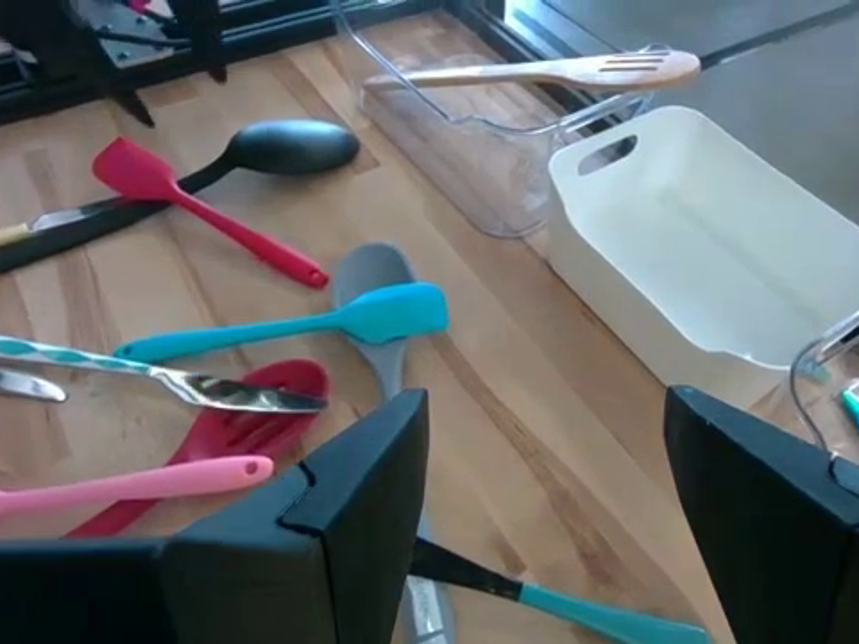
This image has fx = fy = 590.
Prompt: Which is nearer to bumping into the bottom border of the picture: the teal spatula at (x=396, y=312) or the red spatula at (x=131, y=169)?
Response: the teal spatula

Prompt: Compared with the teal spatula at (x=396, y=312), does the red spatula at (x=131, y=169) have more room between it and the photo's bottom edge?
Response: yes

